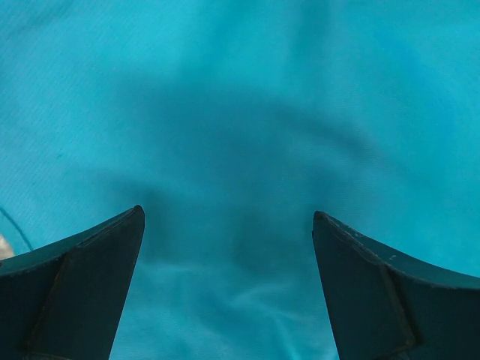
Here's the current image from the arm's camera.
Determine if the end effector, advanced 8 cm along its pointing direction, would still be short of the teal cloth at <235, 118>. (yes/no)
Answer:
no
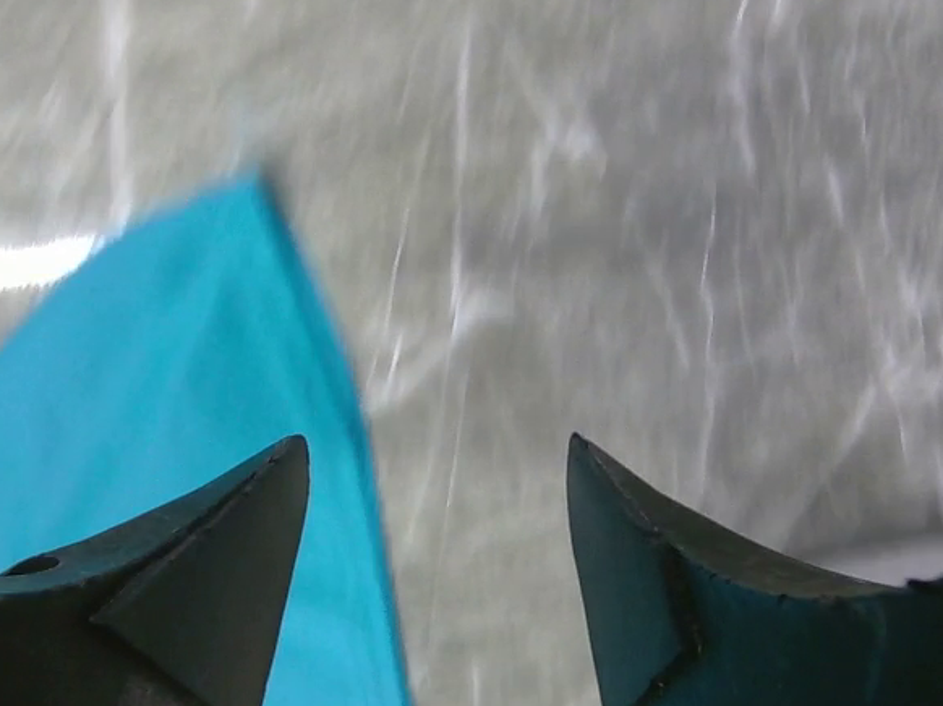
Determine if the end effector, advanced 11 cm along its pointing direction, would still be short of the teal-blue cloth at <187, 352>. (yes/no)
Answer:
no
